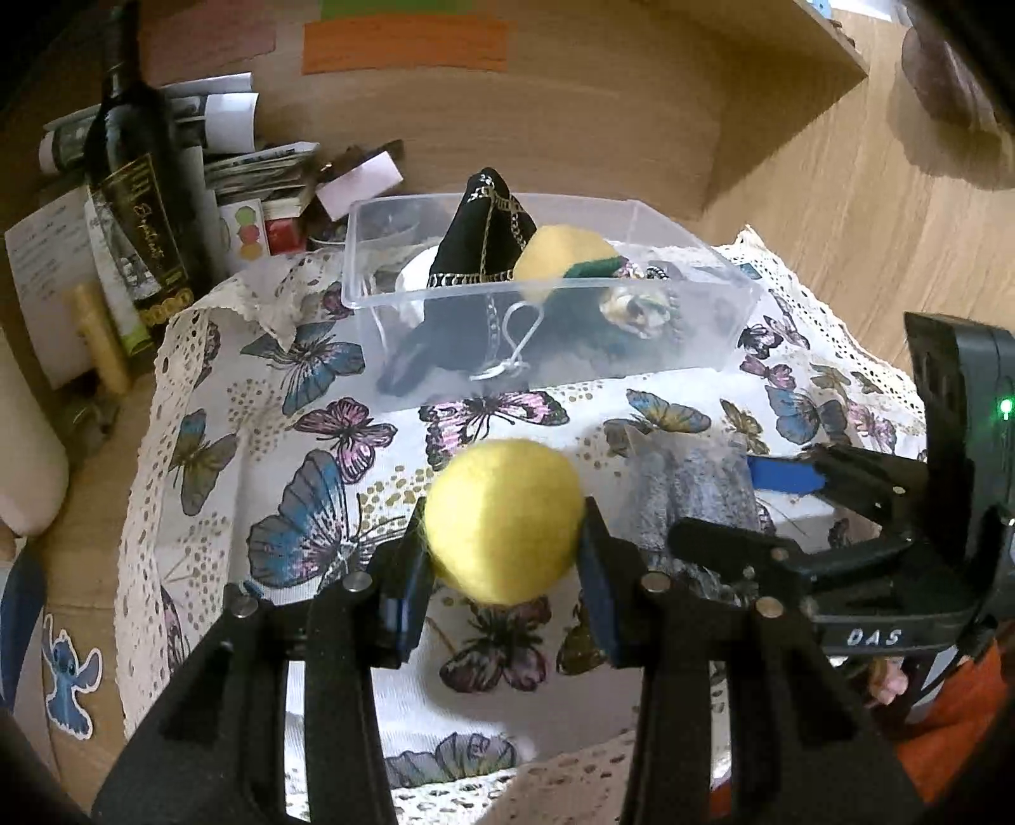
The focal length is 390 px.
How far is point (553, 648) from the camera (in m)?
0.125
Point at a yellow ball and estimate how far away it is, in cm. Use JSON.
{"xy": [505, 511], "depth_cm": 9.5}
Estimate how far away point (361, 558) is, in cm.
14.3
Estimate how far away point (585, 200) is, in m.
0.301
